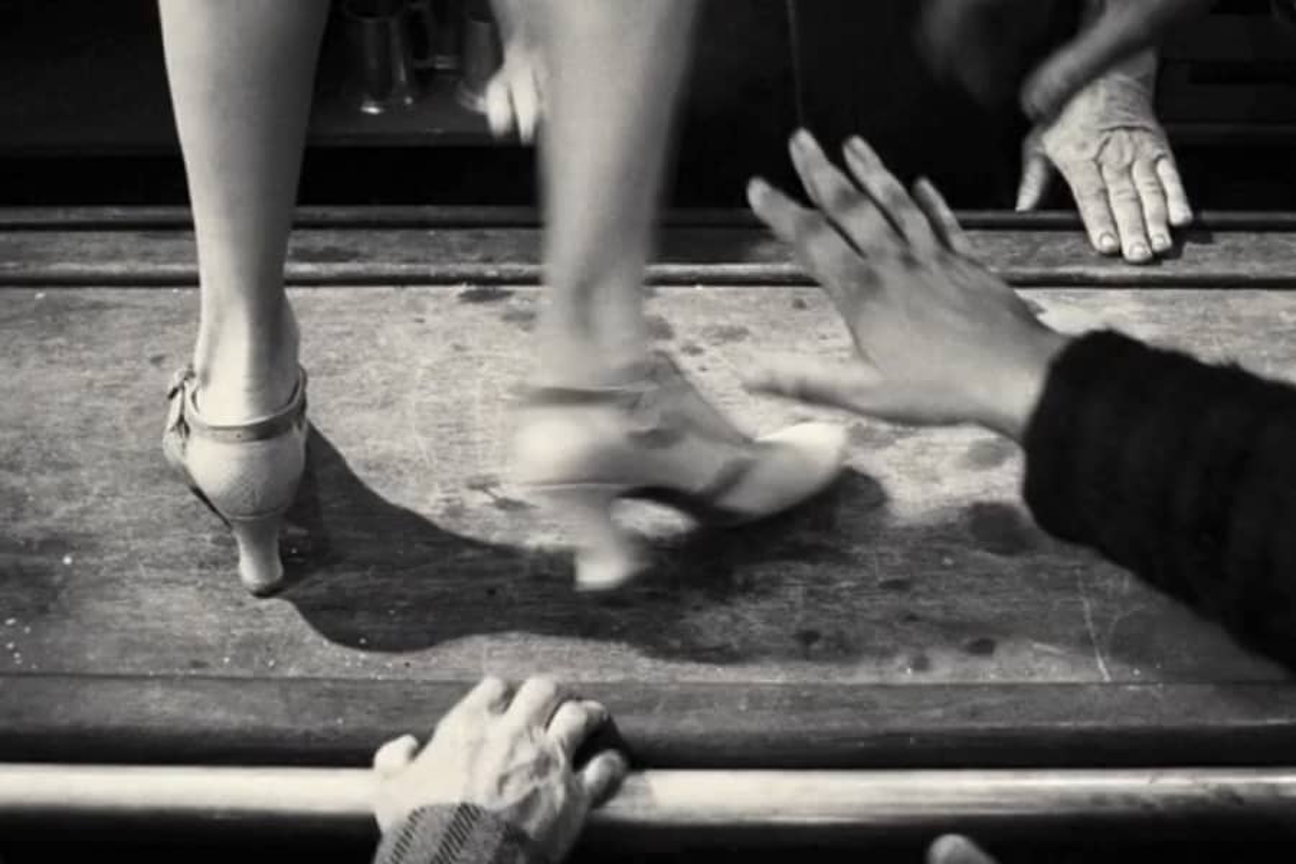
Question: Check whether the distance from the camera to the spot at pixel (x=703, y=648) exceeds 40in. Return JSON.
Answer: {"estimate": true}

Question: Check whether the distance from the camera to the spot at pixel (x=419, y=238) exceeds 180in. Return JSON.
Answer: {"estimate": false}

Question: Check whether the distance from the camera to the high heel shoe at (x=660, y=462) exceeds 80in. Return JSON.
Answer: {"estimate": false}

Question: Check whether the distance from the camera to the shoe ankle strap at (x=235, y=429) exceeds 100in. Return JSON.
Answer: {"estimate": false}

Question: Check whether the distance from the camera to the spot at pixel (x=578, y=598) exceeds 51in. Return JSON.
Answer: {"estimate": true}

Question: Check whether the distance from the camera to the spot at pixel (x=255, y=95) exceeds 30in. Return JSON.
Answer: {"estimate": true}

